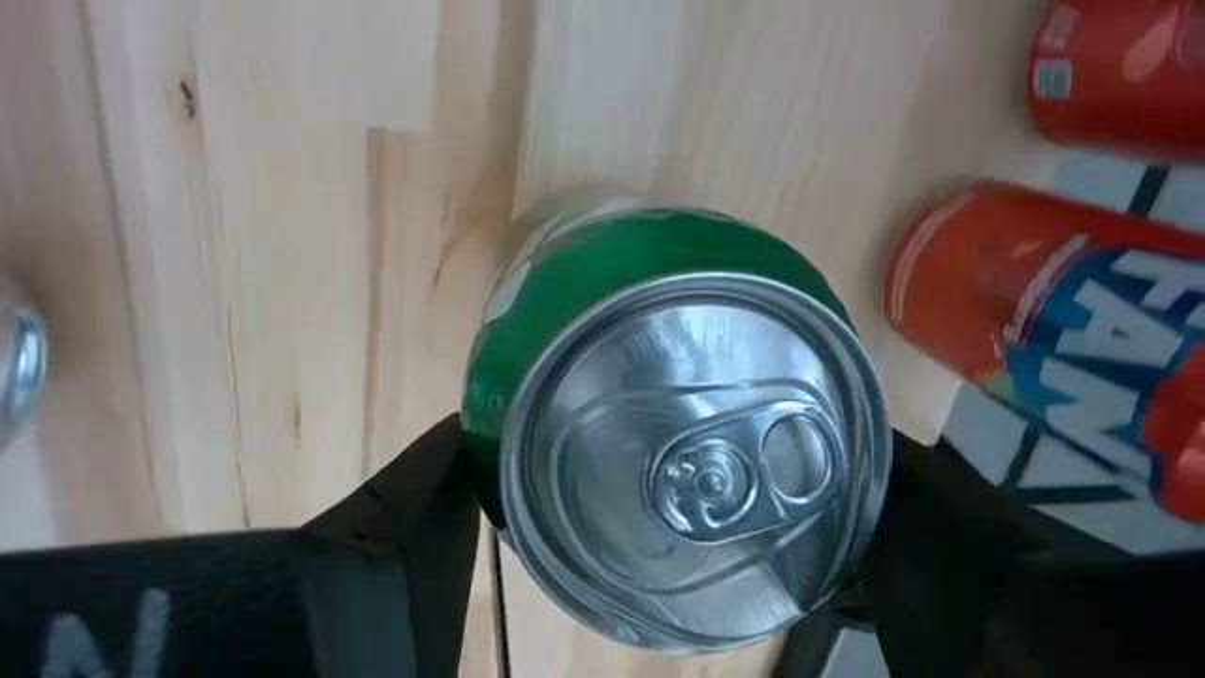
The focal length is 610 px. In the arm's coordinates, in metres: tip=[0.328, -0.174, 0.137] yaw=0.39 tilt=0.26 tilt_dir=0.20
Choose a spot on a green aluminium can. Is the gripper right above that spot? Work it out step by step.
Green aluminium can: at (674, 407)
Spot straight below the gripper: (664, 445)
Error right in the picture ≈ -0.008 m
Error up in the picture ≈ 0.021 m
Picture right, in the arm's axes = (cos(yaw), sin(yaw)) = (cos(0.39), sin(0.39)) = (0.925, 0.380)
Picture up, in the arm's axes = (-sin(yaw), cos(yaw)) = (-0.380, 0.925)
Move = error right · picture right + error up · picture up = -0.008 · (0.925, 0.380) + 0.021 · (-0.380, 0.925) = (-0.015, 0.016) m
Target = tip + move = (0.328, -0.174) + (-0.015, 0.016) = (0.313, -0.158) m
Distance to move = √((-0.015)² + 0.016²) = 0.022 m
Lined up (within 0.02 m)? 0.022 ≥ 0.02, so no
